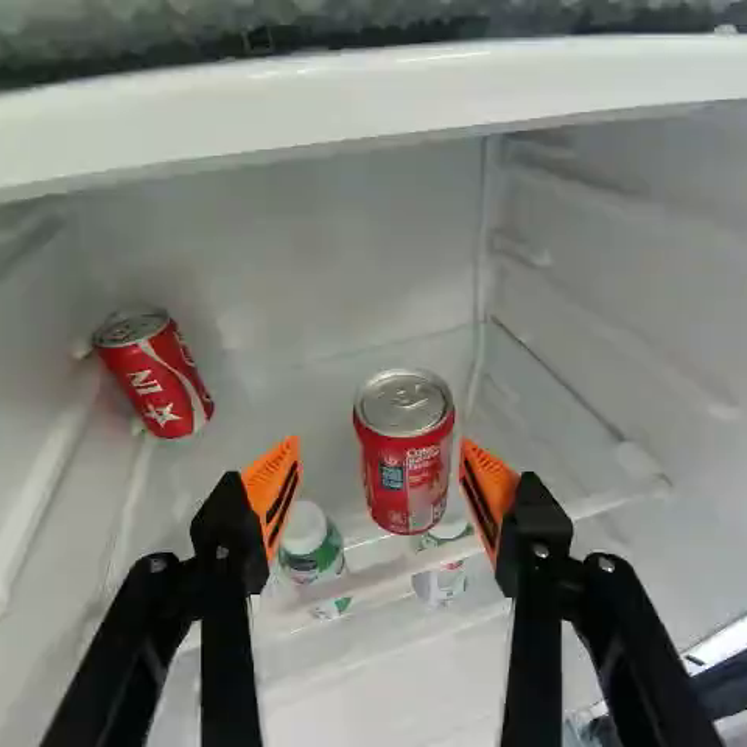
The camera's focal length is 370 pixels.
Q1. Getting the tilted red can @ [156, 374] to the green-labelled bottle means moving it which way on screen, right or left? Answer in JSON.
A1. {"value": "right"}

Q2. which way does the upright red Coke can @ [406, 467] need to move to get to the tilted red can @ [156, 374]? left or right? Answer in JSON.
A2. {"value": "left"}

Q3. With the tilted red can @ [156, 374] as the fixed target, is the green-labelled bottle moved down or up in the image? Answer in JSON.
A3. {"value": "up"}

